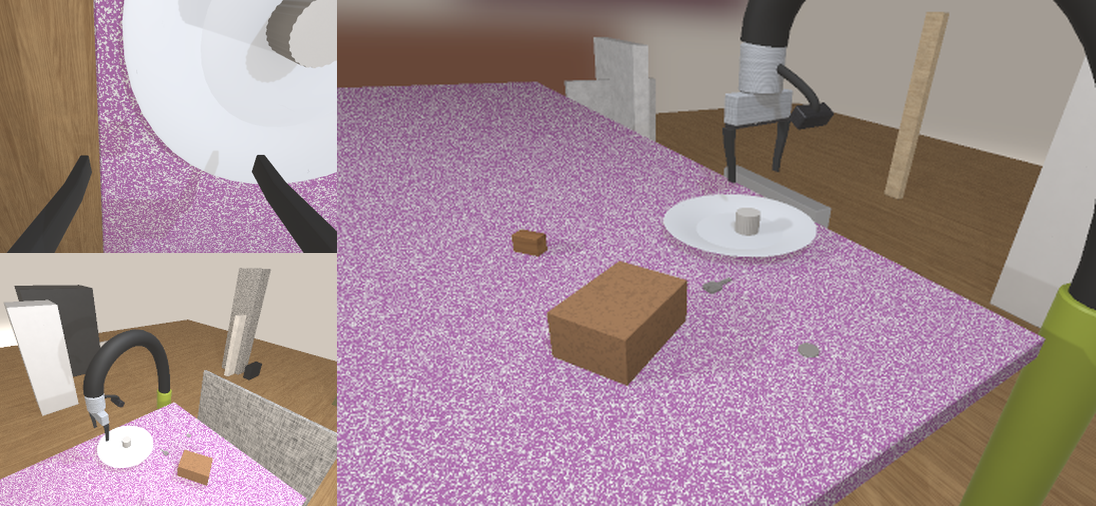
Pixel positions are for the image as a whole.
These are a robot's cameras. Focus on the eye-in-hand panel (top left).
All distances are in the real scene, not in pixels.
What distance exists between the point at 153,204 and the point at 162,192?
1.9 cm

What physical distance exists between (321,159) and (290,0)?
129mm

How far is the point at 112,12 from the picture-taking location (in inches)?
5.64

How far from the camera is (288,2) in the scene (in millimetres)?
134

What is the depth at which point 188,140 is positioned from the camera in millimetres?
177

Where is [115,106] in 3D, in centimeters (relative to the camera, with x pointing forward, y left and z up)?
(17.6, 4.2, 1.6)

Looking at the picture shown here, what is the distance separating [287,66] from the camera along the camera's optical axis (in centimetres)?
16.1

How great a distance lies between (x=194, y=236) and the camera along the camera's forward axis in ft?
0.869

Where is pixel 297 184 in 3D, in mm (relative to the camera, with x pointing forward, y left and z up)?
(226, -127, -57)

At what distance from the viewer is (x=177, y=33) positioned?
0.466 feet

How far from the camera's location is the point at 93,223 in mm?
1463

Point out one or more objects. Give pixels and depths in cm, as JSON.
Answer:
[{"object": "cap", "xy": [315, 27], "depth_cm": 12.0}, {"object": "plate", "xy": [233, 68], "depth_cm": 16.1}]

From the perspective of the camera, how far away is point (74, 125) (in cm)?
108.3
